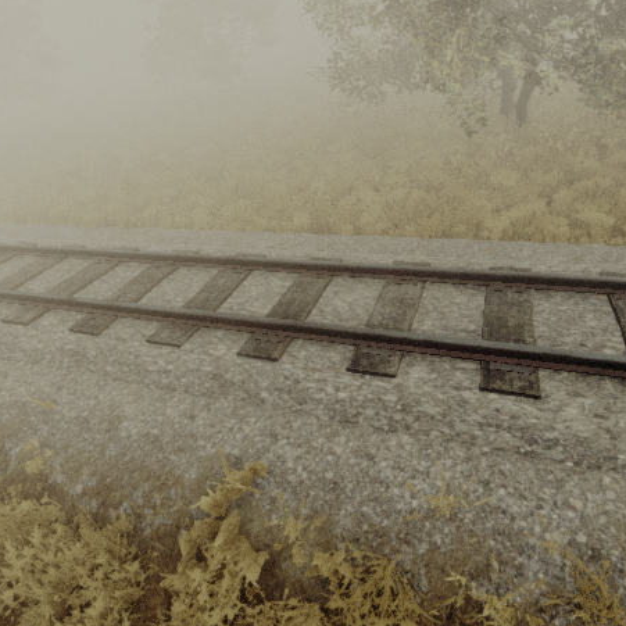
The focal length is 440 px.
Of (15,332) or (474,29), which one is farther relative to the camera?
(474,29)

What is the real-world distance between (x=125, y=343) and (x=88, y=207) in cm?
896

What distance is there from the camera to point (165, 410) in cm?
515

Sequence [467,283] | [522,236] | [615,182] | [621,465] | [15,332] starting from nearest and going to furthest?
[621,465]
[467,283]
[15,332]
[522,236]
[615,182]

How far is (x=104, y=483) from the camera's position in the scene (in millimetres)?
4688

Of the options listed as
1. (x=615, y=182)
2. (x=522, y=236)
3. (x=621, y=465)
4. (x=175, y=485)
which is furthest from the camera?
(x=615, y=182)

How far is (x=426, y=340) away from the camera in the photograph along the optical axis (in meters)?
4.89

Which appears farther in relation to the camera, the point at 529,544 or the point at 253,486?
the point at 253,486

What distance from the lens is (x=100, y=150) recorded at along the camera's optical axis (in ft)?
66.7

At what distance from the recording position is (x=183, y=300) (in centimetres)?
683

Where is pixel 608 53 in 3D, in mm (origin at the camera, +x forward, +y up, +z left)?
(10187, 6444, -7337)

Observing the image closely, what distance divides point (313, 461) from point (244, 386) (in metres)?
1.27

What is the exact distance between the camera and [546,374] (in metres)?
4.52

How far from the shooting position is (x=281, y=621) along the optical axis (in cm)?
355

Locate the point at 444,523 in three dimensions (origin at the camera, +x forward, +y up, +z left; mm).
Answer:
(3666, -1655, -1055)

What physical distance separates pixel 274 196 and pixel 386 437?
8.14 m

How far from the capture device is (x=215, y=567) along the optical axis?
3817 millimetres

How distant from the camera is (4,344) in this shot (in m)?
6.62

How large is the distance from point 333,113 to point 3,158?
51.9 ft

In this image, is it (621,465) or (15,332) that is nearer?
(621,465)

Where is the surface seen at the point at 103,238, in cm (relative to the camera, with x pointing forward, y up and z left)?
(998, 172, 467)

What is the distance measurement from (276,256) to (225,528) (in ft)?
15.3

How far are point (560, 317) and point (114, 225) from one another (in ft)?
34.5
